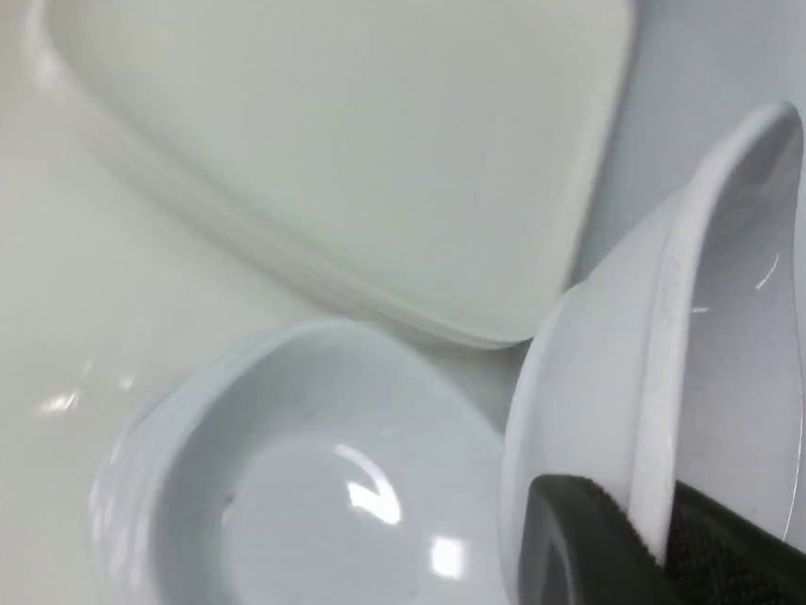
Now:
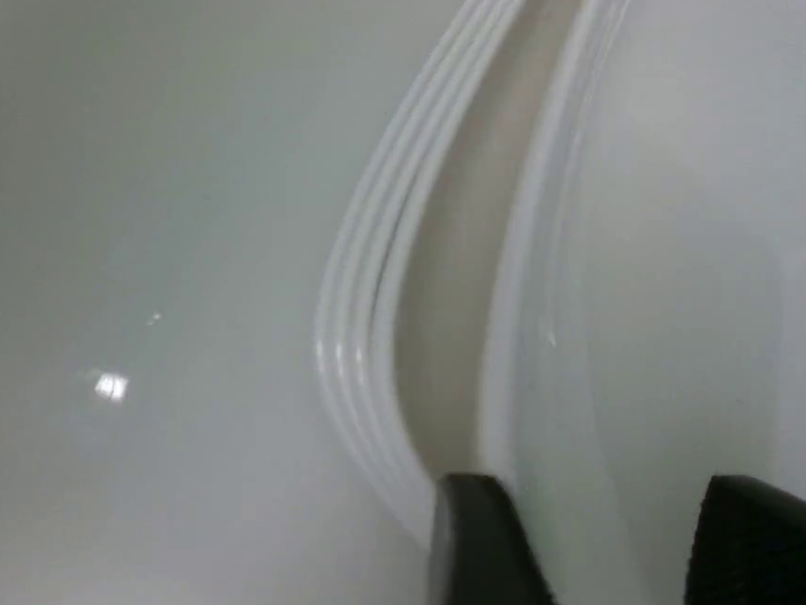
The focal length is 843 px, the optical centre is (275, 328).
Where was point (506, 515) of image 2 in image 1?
on the gripper
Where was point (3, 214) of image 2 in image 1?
out of view
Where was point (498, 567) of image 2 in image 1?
on the gripper
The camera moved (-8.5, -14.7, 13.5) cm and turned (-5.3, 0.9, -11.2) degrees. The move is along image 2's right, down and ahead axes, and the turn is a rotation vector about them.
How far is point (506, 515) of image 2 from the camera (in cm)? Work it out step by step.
Match in image 1: it moves with the camera, so can't triangulate
Depth ≈ 10.3 cm
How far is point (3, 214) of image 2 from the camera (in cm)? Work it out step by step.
Match in image 1: out of view, so can't triangulate
Depth ≈ 17.9 cm
